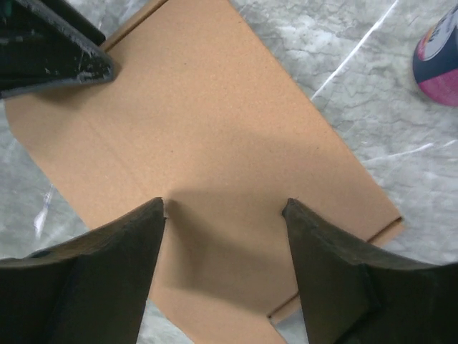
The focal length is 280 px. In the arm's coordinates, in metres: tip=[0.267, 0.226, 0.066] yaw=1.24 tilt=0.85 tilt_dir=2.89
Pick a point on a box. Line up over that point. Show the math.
Box: pixel (202, 125)
Where the gripper would land: (225, 203)
Gap right in the image ~ -0.012 m
Gap up in the image ~ 0.042 m
Image right, in the arm's axes = (cos(yaw), sin(yaw)) = (cos(1.24), sin(1.24)) = (0.325, 0.946)
Image up, in the arm's axes = (-sin(yaw), cos(yaw)) = (-0.946, 0.325)
Move = gap right * image right + gap up * image up = -0.012 * (0.325, 0.946) + 0.042 * (-0.946, 0.325) = (-0.044, 0.002) m
New position = tip + move = (0.267, 0.226) + (-0.044, 0.002) = (0.223, 0.228) m
Length of the move = sqrt((-0.044)**2 + 0.002**2) = 0.044 m
Lined up to begin with (within 0.02 m)? 0.044 >= 0.02, so no
